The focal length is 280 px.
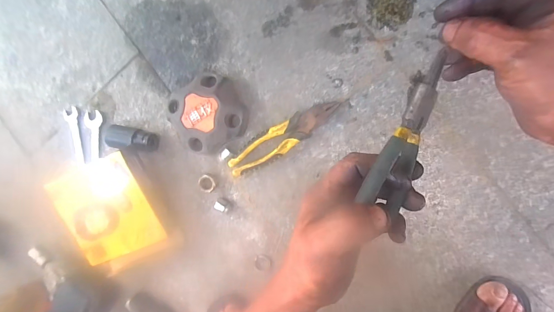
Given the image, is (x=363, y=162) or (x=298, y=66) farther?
(x=298, y=66)

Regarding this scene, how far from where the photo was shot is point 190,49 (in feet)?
1.560

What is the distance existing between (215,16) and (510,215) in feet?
1.767

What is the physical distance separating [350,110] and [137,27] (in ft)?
1.264

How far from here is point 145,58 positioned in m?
0.491

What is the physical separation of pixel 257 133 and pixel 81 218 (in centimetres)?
33.8

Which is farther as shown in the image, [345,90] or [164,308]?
[164,308]

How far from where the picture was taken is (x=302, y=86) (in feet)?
1.471

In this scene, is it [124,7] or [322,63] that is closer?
[322,63]

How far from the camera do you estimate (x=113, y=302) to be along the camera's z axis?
0.544 meters

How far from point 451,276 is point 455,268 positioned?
13mm

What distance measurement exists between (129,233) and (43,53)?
1.207 feet

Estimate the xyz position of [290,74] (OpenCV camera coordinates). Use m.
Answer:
(0.022, -0.129, 0.451)

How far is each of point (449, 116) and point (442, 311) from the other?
0.292 meters

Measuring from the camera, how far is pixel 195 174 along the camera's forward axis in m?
0.492

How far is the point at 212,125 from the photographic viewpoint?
440 mm

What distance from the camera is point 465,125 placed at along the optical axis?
41.3 centimetres

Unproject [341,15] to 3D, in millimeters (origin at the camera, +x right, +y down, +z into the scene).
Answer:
(99, -213, 433)

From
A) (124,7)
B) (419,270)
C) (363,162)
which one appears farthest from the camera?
(124,7)

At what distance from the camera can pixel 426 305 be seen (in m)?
0.435

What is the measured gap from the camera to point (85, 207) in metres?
0.495

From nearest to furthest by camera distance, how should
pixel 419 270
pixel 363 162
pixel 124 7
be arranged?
pixel 363 162
pixel 419 270
pixel 124 7

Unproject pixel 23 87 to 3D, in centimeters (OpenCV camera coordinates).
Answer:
(-48.1, -13.0, 54.1)
